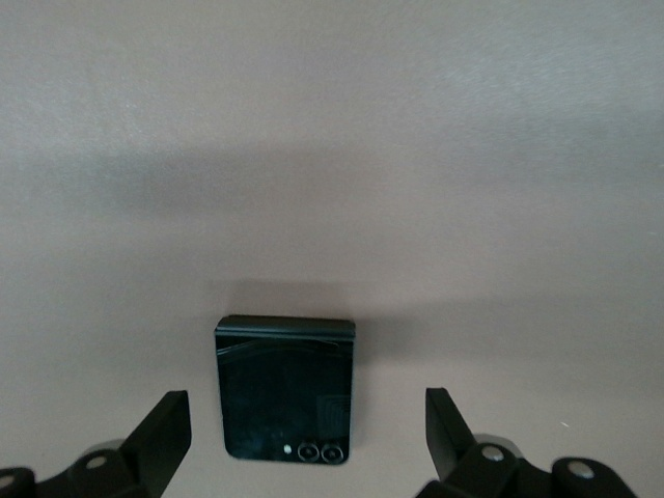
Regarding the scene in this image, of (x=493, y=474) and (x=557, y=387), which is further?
(x=557, y=387)

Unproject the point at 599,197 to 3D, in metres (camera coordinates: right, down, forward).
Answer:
(0.125, -0.025, 0.188)

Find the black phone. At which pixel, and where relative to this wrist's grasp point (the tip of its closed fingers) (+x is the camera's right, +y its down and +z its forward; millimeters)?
(284, 389), offset (-15, 12, 44)

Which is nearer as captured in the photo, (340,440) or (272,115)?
(272,115)

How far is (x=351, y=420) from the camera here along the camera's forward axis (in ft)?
0.694

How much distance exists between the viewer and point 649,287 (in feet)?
0.652

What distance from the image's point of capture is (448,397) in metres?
0.138

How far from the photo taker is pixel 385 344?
0.215 m

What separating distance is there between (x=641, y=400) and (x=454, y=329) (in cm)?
11.1

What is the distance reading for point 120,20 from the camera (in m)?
0.179

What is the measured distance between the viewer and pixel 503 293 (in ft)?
0.668

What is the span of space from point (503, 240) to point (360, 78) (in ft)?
0.338

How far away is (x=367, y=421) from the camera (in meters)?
0.229

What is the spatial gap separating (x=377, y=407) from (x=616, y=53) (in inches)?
8.12

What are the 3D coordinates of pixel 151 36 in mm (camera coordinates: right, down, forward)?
(-83, -97, 180)

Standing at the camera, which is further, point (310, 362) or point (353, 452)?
point (353, 452)

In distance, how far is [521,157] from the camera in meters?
0.185

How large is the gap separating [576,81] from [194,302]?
0.696ft
